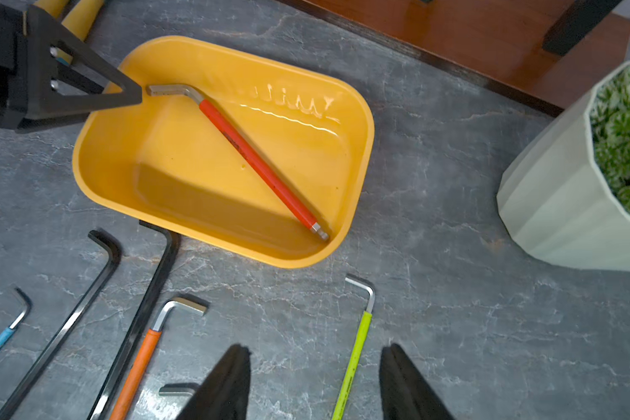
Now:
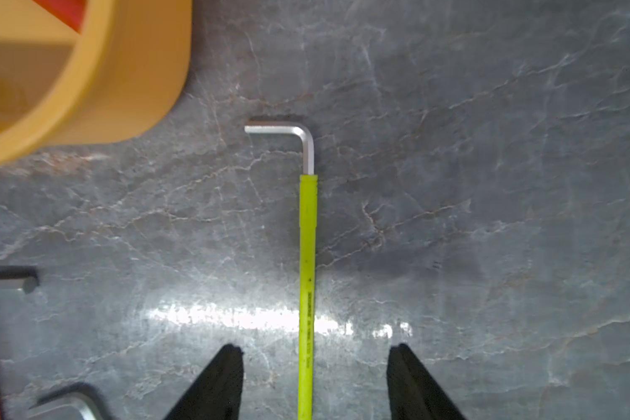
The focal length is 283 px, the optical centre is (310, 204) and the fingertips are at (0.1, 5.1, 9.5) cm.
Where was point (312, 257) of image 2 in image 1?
[358, 357]
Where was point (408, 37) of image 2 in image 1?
[427, 268]
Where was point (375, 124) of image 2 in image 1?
[405, 300]
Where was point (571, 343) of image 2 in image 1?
out of view
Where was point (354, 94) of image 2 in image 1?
[398, 282]
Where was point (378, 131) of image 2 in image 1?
[405, 304]
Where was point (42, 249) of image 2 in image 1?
[218, 295]
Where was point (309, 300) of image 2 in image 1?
[349, 381]
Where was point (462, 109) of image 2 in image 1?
[447, 310]
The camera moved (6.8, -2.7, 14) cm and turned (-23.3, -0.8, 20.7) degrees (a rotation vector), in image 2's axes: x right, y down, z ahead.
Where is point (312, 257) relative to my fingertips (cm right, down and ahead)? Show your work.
In image 1: (358, 357)
Lens distortion: small
With the camera's turn undone = (358, 357) rotated by (23.3, 0.8, -20.7) degrees = (383, 208)
Disparity in x = 383 − 312 = 71 px
Pixels from centre = 383 − 310 = 73 px
Depth = (focal length × move right − pixels from centre × move ahead) / disparity = (283 × 6.8 − 73 × 14) / 71 = (1924.4 − 1022) / 71 = 902.4 / 71 = 12.7 cm
Right of the camera ≈ 0.1 cm
Down from the camera ≈ 2.2 cm
From the fingertips = (right, down, depth) − fingertips = (0.1, 2.2, 12.7) − (0.1, 5.1, 9.5) = (0.0, -2.9, 3.2) cm
Between the fingers? no
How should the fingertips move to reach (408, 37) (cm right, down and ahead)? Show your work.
In image 1: (427, 268)
Lens distortion: small, but non-square pixels can throw off triangulation
Depth ≈ 12.6 cm
Right of the camera ≈ 4.4 cm
Down from the camera ≈ -6.9 cm
From the fingertips = (right, down, depth) − fingertips = (4.4, -6.9, 12.6) − (0.1, 5.1, 9.5) = (4.3, -12.0, 3.1) cm
Between the fingers? no
